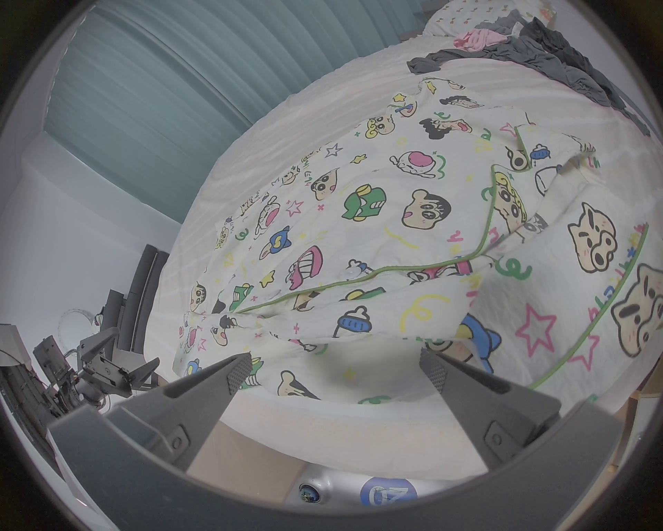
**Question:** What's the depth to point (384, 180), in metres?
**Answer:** 0.17 metres.

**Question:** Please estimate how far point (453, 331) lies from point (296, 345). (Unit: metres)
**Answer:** 0.11 metres.

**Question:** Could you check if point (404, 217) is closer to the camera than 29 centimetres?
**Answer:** Yes.

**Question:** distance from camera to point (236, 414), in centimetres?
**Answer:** 16 centimetres.

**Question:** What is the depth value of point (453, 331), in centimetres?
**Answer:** 8 centimetres.

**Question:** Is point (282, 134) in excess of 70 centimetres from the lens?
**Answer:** No.

